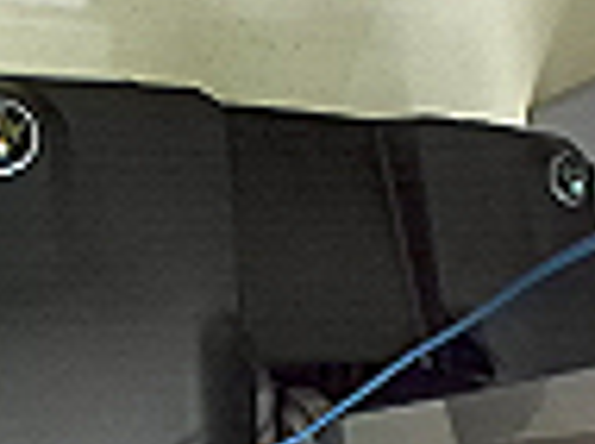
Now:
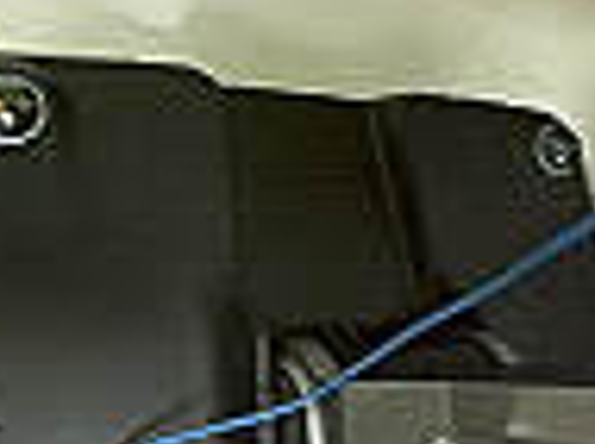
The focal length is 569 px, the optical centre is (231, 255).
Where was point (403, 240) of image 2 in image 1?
[411, 270]
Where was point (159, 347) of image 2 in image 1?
[155, 393]
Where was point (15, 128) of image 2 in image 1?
[5, 157]
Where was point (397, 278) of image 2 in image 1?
[403, 310]
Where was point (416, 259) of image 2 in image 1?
[423, 291]
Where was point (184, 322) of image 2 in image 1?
[182, 366]
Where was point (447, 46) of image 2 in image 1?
[457, 50]
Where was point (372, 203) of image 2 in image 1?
[379, 230]
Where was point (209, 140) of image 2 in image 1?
[211, 168]
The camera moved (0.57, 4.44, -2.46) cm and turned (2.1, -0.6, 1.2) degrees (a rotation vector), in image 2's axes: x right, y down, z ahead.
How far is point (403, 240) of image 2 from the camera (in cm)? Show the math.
Same point in image 1: (411, 270)
Lens distortion: small
Without the rotation = (411, 270) rotated by (-2.1, 0.6, -1.2) degrees = (418, 287)
Parallax in y = 287 - 240 = 47 px
Pixels from centre = 287 - 255 = 32 px
Depth = (focal length · move down - pixels from centre · move ahead) / parallax = (569 · 4.44 - 32 · (-2.46)) / 47 = (2526.36 - (-78.72)) / 47 = 2605.08 / 47 = 55.4 cm
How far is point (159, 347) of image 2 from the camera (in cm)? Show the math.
Same point in image 1: (155, 393)
Lens distortion: small
Without the rotation = (155, 393) rotated by (-2.1, 0.6, -1.2) degrees = (163, 417)
Parallax in y = 417 - 347 = 70 px
Pixels from centre = 417 - 255 = 162 px
Depth = (focal length · move down - pixels from centre · move ahead) / parallax = (569 · 4.44 - 162 · (-2.46)) / 70 = (2526.36 - (-398.52)) / 70 = 2924.88 / 70 = 41.8 cm
